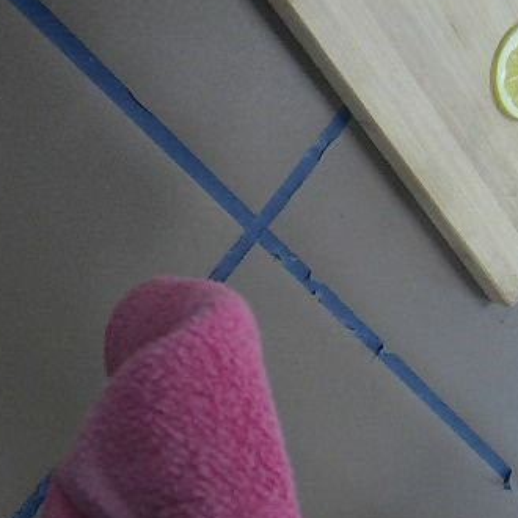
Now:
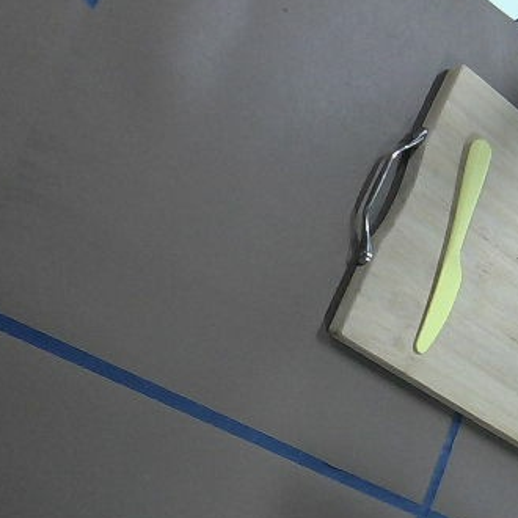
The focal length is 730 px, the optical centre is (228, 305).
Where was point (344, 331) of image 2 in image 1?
out of view
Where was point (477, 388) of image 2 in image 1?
[382, 73]
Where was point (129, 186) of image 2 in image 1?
out of view
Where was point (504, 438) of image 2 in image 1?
[398, 166]
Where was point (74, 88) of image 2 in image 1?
out of view
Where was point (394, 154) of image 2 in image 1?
out of view
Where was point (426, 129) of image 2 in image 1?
out of view
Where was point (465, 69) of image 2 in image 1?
out of view
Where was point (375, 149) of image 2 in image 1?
out of view
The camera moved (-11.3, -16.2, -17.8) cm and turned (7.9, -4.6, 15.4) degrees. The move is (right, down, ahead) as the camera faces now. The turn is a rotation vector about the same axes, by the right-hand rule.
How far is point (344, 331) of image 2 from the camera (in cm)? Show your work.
Match in image 1: out of view, so can't triangulate
Estimated depth ≈ 53.7 cm
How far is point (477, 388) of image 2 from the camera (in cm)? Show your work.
Match in image 1: (382, 73)
Lens distortion: small
With the camera's turn undone = (382, 73) rotated by (-7.9, 4.6, -15.4) degrees = (384, 137)
Shift in y = 137 - 388 = -251 px
Pixels from centre = 137 - 305 = -168 px
Depth = (focal length · move down - pixels from centre · move ahead) / shift = (730 · (-16.2) - (-168) · (-17.8)) / (-251) = (-11826 - 2990.4) / (-251) = -14816.4 / (-251) = 59.0 cm
